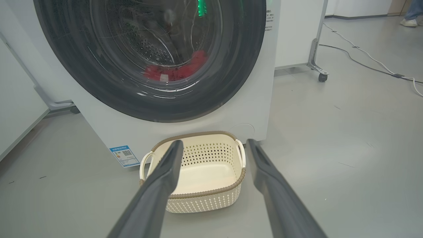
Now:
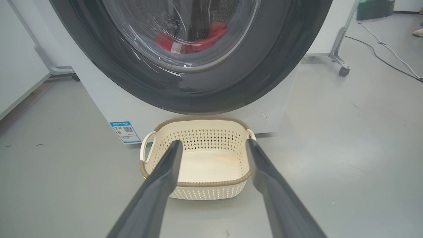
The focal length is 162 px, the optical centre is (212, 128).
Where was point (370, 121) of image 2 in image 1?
[352, 119]
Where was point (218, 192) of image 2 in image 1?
[215, 201]
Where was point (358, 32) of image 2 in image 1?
[333, 39]
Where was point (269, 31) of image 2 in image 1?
[240, 55]
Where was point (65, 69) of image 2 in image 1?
[64, 104]
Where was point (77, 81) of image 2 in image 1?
[75, 114]
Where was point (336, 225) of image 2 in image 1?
[331, 220]
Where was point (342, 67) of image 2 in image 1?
[320, 74]
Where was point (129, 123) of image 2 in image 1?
[127, 146]
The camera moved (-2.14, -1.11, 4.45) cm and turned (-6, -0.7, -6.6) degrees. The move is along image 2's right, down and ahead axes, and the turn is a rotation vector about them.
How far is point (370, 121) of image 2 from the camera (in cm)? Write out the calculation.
Same point in image 1: (352, 119)
Lens distortion: too large to triangulate
Depth ≈ 67.6 cm
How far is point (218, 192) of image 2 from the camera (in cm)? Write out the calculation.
Same point in image 1: (215, 201)
Lens distortion: small
Without the rotation = (215, 201) rotated by (6, 0.7, 6.6) degrees = (210, 181)
Disparity in y = 181 - 192 = -11 px
Pixels from centre = 181 - 128 = 53 px
Depth = (focal length × move down - pixels from centre × move ahead) / disparity = (162 × (-1.11) - 53 × 4.45) / (-11) = (-179.82 - 235.85) / (-11) = -415.67 / (-11) = 37.8 cm
